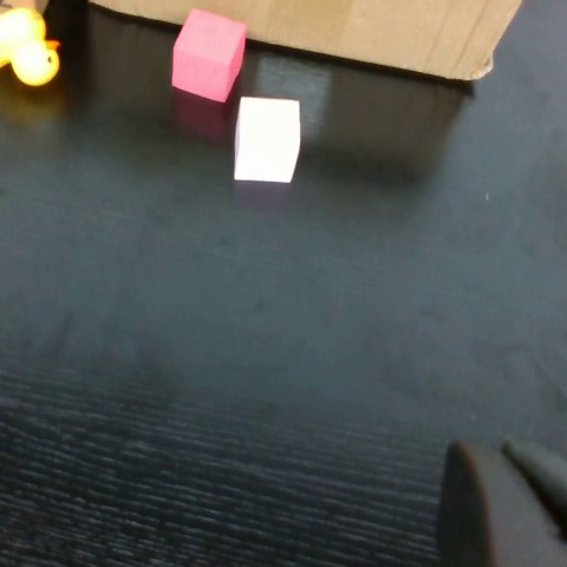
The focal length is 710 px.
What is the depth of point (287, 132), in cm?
43.5
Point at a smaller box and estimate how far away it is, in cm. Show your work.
Location: (268, 126)
Edge pixels: (265, 181), (270, 99)
Apparent size = √((270 − 265)² + (181 − 99)²) = 82 px
Real size ≈ 5.0 cm
Distance = focal length × real size / apparent size = 710 × 5.0 / 82 = 43.3 cm
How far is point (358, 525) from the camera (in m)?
0.364
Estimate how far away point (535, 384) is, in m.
0.411
